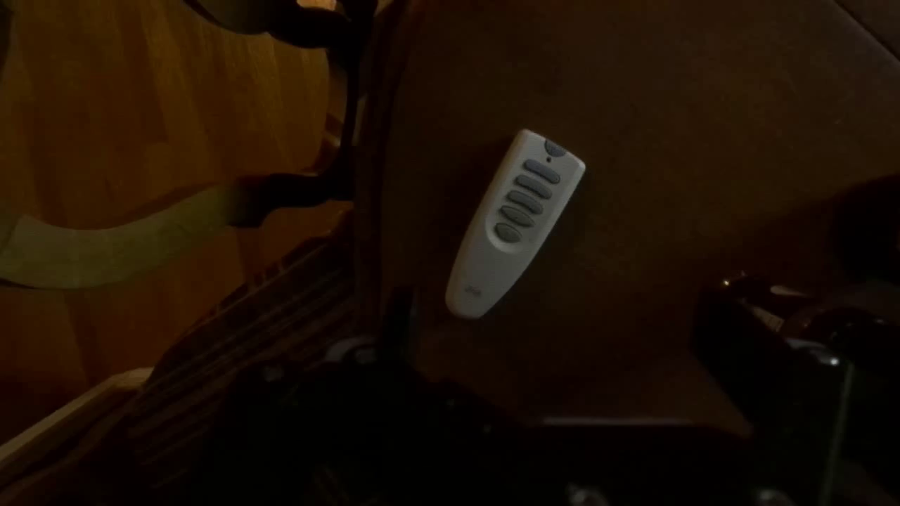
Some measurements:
[request] To increase the gap between the remote and the smaller dark bottle at (x=867, y=218) by moving only the remote, do I sweep it right or left in the image?
[reply] Left.
[request] Which piece, left or right, would the smaller dark bottle at (x=867, y=218) land in if the picture were sliced top to bottom at a point between the remote and the smaller dark bottle at (x=867, y=218)?
[reply] Right.
